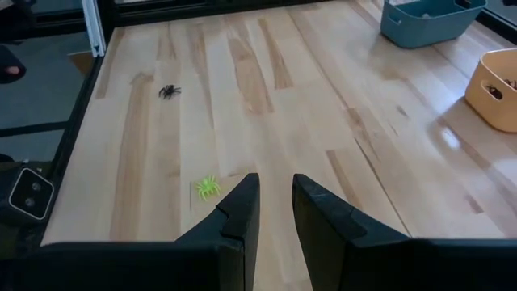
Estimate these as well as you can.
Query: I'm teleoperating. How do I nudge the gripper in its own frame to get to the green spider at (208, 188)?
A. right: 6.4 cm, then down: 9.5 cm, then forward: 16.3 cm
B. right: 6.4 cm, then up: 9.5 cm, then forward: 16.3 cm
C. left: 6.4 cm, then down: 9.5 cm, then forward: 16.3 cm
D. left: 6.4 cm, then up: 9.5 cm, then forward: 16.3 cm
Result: C
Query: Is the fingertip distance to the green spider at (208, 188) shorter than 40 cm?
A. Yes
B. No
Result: A
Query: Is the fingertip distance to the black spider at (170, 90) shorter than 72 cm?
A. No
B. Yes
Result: B
